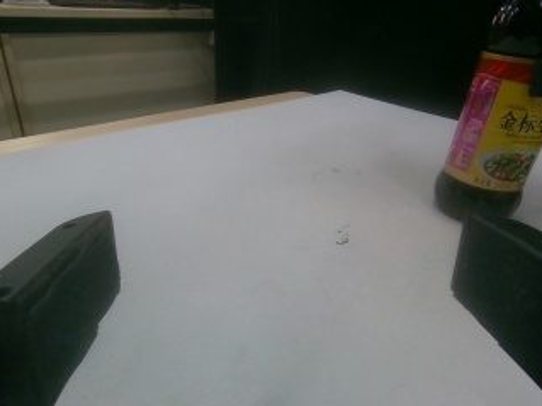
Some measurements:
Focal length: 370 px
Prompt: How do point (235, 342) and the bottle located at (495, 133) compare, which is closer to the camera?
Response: Point (235, 342)

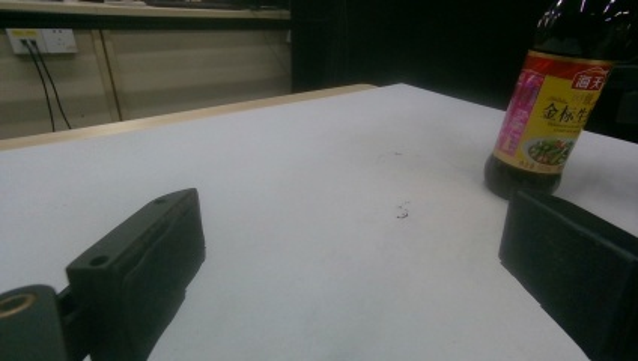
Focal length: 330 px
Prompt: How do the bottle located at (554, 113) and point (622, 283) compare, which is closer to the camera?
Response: Point (622, 283)

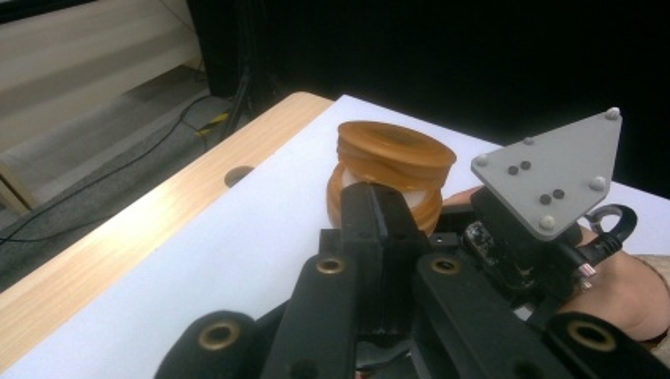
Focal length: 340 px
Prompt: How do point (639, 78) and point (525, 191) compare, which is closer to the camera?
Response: Point (525, 191)

